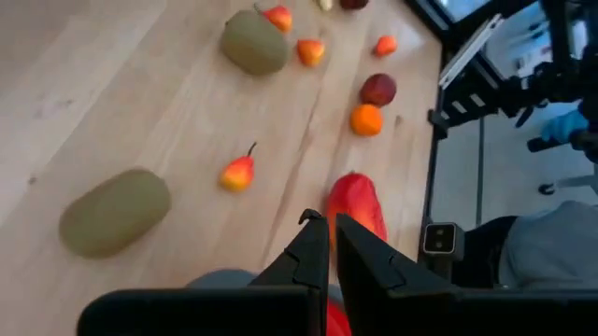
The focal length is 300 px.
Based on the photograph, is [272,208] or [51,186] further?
[272,208]

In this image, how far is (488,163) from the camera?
2291 millimetres

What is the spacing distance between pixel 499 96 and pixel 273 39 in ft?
2.005

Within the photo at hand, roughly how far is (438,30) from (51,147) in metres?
0.648

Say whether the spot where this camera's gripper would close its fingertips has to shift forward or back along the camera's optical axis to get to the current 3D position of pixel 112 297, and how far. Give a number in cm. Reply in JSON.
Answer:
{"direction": "back", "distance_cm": 7.4}

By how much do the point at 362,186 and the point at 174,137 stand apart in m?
0.188

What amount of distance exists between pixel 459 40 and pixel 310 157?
0.454m

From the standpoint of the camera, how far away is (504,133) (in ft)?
8.346

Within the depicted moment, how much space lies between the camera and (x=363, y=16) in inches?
18.62

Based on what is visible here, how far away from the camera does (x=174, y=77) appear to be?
0.920 ft

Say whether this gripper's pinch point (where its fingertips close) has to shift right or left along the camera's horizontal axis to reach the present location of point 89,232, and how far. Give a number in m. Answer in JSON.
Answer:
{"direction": "left", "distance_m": 0.146}

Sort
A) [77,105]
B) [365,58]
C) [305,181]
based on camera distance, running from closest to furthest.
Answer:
1. [77,105]
2. [305,181]
3. [365,58]

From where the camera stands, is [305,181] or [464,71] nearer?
[305,181]

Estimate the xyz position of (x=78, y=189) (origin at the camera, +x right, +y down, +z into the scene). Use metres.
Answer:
(-0.165, 0.013, 0.221)

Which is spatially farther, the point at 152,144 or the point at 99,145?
the point at 152,144

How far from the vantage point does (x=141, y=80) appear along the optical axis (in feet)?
0.863

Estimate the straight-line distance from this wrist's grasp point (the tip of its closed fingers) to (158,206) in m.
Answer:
0.159

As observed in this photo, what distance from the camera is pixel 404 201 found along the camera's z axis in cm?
43.2

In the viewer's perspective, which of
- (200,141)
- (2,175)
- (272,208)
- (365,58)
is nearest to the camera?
(2,175)

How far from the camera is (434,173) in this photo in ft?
1.600

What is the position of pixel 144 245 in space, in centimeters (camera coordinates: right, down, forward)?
(-12.4, 5.8, 23.7)

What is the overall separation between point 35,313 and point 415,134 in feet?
1.587

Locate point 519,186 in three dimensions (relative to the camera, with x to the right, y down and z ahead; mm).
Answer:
(1748, 122, 2407)

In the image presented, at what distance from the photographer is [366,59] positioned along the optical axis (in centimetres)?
45.5

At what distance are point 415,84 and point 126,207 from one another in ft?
1.568

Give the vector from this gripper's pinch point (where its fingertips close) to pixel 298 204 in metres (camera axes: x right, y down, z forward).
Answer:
(-0.013, 0.017, 0.218)

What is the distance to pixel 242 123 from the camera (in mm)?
311
